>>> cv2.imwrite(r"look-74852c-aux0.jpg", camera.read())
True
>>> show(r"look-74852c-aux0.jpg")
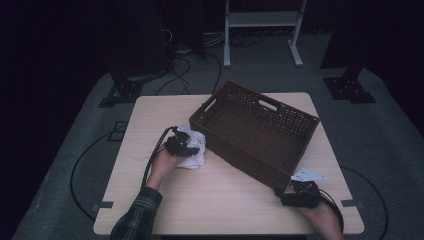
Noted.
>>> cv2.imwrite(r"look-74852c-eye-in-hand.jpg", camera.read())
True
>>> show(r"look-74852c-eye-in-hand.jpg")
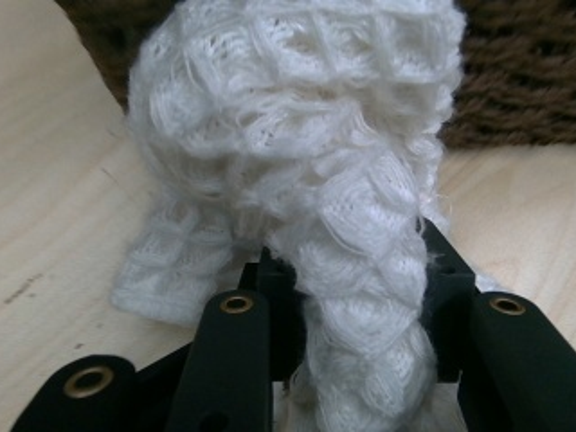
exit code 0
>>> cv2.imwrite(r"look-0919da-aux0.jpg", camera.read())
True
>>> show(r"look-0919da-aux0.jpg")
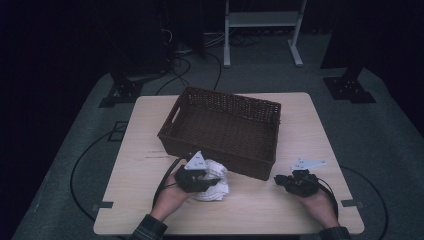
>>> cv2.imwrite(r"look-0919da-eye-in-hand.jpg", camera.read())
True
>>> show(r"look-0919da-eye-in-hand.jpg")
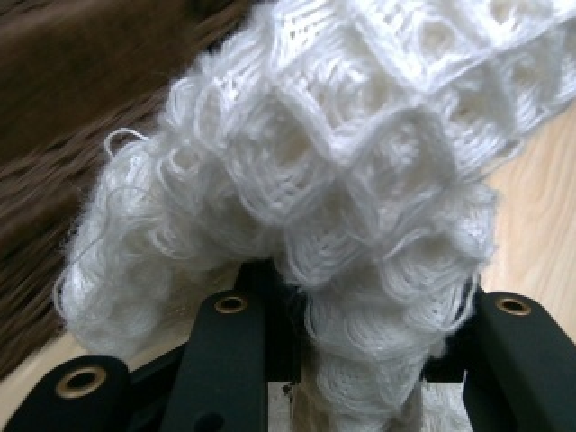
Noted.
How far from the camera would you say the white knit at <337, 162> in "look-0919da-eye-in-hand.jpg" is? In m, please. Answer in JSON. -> {"value_m": 0.054}
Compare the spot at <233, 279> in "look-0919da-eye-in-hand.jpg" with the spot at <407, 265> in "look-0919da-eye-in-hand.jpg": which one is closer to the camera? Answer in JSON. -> {"value": "spot at <407, 265> in \"look-0919da-eye-in-hand.jpg\""}
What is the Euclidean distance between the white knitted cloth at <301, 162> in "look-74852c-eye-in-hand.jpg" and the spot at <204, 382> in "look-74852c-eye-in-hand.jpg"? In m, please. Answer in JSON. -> {"value_m": 0.038}
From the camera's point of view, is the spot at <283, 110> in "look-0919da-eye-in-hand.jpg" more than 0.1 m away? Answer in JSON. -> {"value": false}
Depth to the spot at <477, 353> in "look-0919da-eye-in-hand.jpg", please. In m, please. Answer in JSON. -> {"value_m": 0.069}
